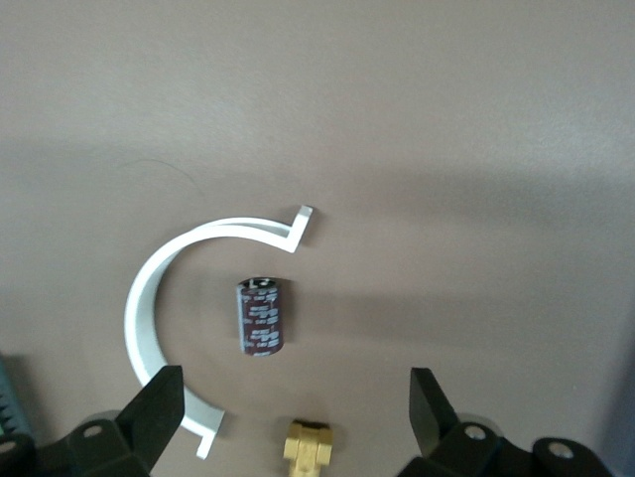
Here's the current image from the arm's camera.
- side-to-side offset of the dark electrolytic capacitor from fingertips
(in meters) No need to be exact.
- left by 0.03 m
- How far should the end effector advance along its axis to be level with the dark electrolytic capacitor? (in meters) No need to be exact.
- approx. 0.08 m
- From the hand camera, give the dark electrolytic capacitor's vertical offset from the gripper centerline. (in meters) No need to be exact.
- up by 0.02 m
